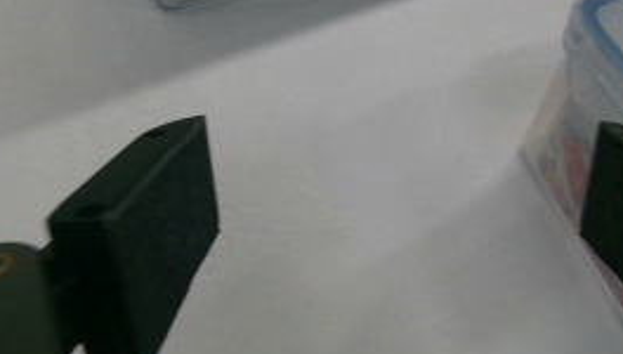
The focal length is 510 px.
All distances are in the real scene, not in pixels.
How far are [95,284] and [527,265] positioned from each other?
14.1 centimetres

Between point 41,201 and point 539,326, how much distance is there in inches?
6.74

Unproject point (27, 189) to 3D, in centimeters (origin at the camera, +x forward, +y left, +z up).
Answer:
(18.8, 9.7, -0.4)

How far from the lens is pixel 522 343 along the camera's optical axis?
0.15m

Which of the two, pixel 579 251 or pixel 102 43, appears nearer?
pixel 579 251

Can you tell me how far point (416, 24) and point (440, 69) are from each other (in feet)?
0.10

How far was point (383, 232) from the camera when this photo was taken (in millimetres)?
178

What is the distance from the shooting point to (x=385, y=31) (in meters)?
0.24

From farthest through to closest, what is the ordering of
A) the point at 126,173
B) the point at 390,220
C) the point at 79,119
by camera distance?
the point at 79,119 → the point at 390,220 → the point at 126,173

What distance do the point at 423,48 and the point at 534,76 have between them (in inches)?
2.06

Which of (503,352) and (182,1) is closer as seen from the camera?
(503,352)

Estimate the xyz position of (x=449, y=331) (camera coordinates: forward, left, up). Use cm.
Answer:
(15.8, -4.3, -4.8)

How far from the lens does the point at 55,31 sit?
0.771 ft

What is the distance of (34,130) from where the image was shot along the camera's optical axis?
8.00 inches

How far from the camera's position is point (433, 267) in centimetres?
17.0

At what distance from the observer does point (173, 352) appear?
156mm

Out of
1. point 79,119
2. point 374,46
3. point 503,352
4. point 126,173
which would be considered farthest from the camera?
point 374,46

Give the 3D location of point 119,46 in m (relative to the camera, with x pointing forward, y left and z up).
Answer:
(0.230, 0.083, 0.057)

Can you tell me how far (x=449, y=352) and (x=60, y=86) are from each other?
18.0cm

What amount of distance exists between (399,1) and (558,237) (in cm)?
14.1

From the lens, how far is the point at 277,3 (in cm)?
25.0

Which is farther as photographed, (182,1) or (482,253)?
(182,1)

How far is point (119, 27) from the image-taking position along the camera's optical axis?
0.24 metres
